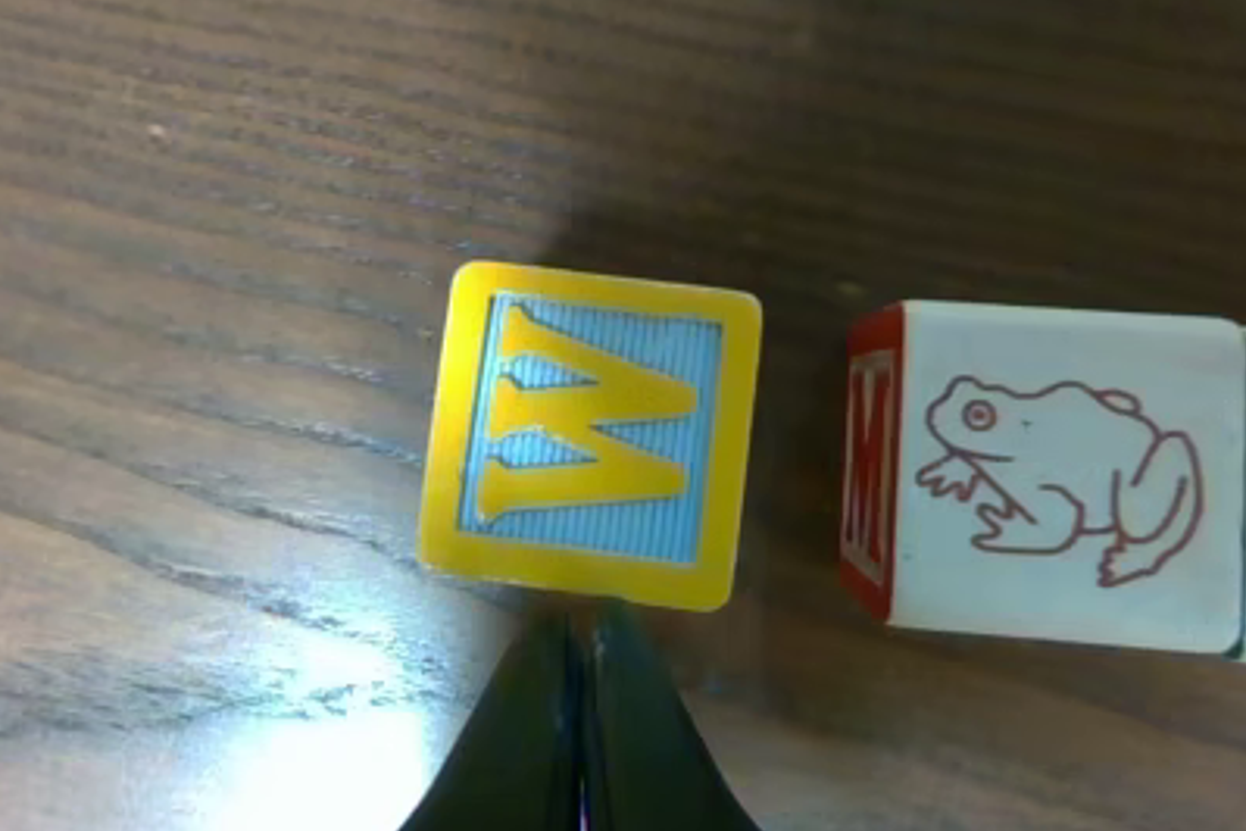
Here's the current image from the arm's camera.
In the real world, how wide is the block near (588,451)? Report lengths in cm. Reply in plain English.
2.9 cm or so.
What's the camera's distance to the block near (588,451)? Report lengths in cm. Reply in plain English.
Around 9.5 cm.
